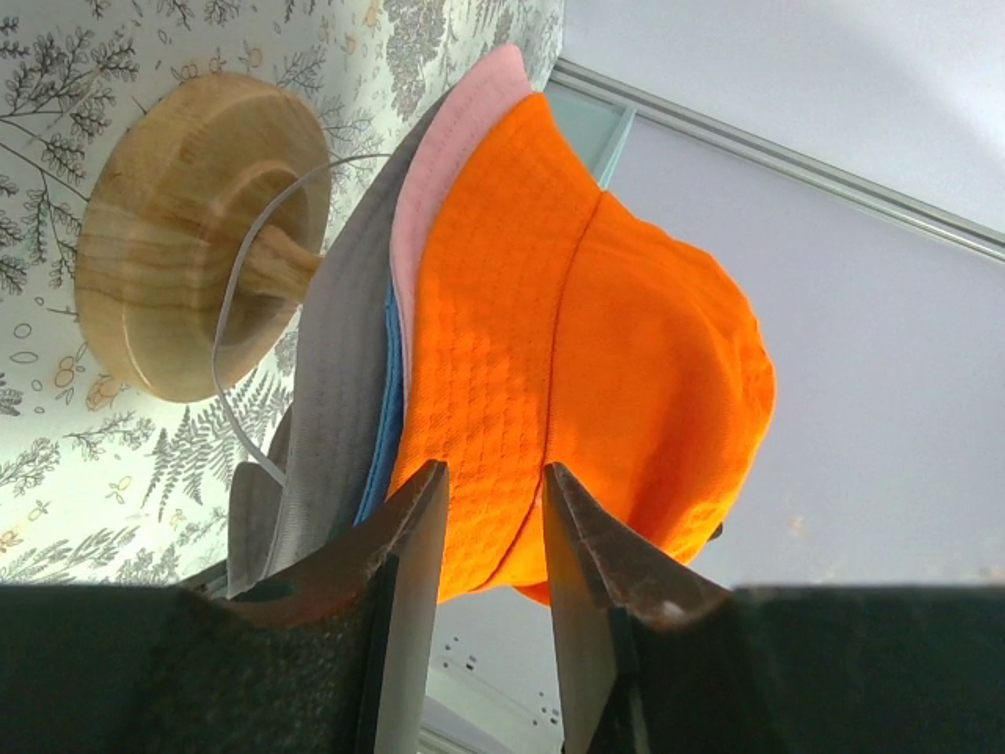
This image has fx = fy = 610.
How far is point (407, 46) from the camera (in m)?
0.41
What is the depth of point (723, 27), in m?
0.72
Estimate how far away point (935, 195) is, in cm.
86.1
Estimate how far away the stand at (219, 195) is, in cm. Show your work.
Physical size ~ 13.9 cm
Opposite edges: (132, 387), (270, 86)
Size in pixels = sqrt((270 - 132)**2 + (387 - 86)**2) = 331 px
Distance from the camera = focal length * physical size / size in pixels = 610 * 13.9 / 331 = 25.6 cm
